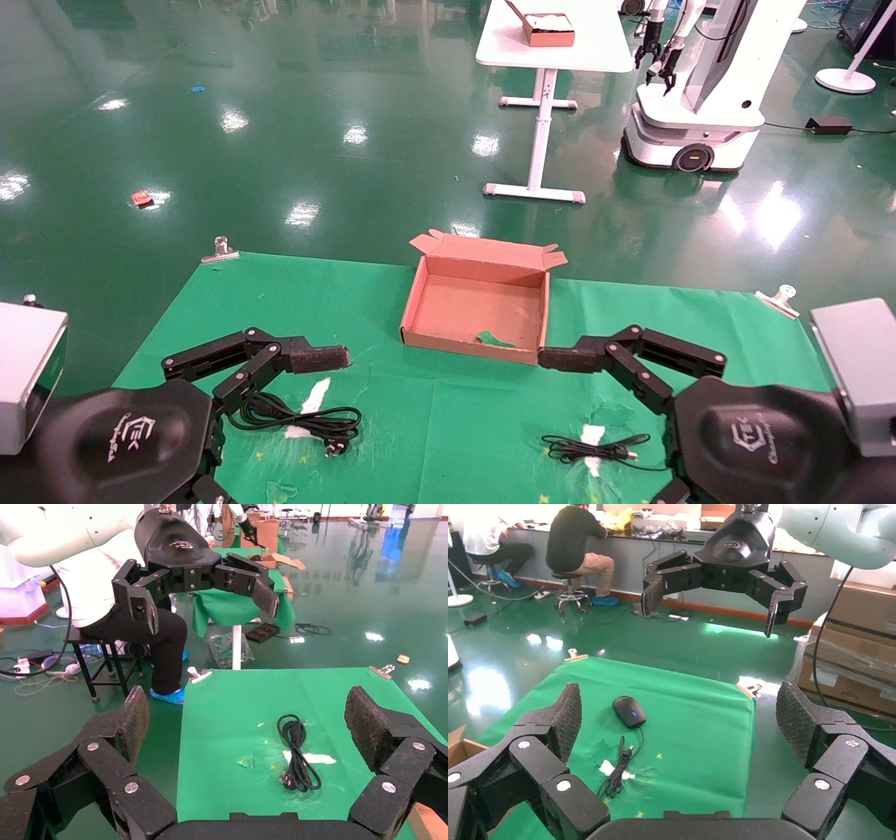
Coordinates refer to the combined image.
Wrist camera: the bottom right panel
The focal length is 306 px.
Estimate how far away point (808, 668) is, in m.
2.055
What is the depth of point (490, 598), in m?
3.809
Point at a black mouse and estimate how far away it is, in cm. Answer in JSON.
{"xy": [628, 711], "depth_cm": 72.8}
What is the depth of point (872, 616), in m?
1.703
